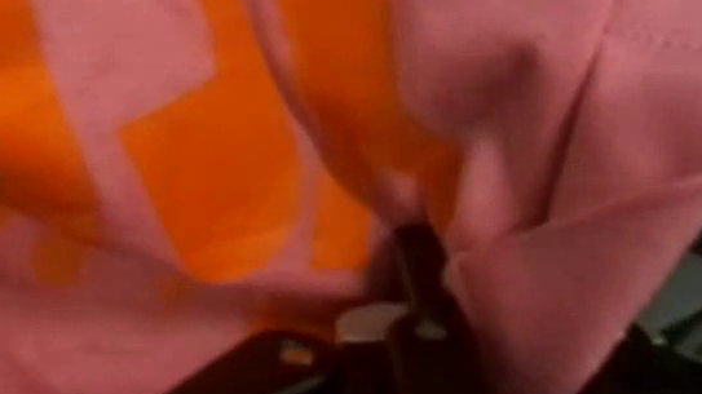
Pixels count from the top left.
Prompt: please estimate depth for the surface at (x=353, y=151)
Response: ~0.148 m

Prompt: Checking: how far is the surface at (x=473, y=115) from my camera right now?
Response: ~0.139 m

Prompt: Depth of the surface at (x=486, y=186) from the viewer?
Response: ~0.139 m

